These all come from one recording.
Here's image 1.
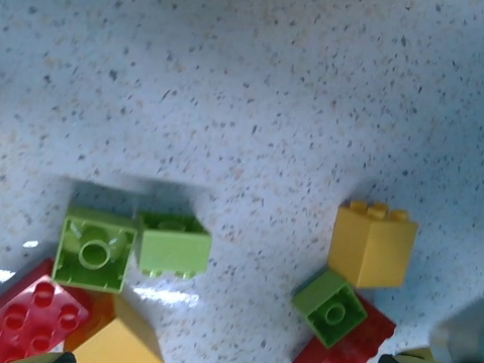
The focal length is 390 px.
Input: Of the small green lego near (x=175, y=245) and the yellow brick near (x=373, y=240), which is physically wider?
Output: yellow brick
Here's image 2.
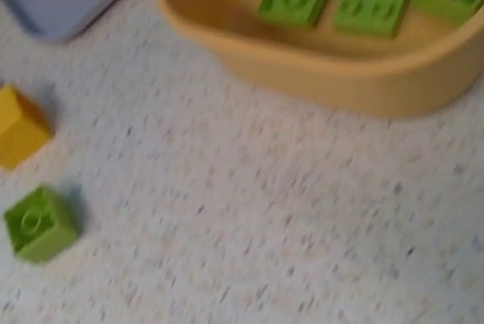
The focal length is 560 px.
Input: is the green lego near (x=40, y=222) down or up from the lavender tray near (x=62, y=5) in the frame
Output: down
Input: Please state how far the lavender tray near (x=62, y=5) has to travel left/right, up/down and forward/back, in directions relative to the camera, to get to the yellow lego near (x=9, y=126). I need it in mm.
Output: left: 18, down: 93, back: 64
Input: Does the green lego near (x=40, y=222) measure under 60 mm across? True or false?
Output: true
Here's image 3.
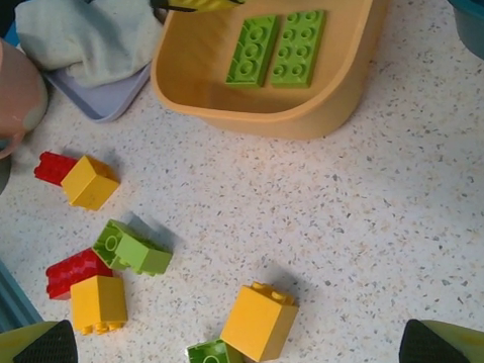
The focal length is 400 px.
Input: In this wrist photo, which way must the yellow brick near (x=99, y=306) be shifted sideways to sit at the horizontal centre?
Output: right
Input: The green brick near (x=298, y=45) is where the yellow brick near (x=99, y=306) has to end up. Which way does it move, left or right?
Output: right
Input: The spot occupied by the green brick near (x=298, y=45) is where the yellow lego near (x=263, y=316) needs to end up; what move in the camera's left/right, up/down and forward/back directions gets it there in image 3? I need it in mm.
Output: right: 33, up: 194, forward: 65
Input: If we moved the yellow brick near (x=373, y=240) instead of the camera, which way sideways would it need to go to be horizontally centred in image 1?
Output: left
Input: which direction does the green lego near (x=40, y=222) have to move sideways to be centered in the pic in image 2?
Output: right
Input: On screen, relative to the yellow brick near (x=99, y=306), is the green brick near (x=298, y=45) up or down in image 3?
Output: up
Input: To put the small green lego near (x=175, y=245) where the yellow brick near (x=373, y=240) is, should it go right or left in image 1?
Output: right
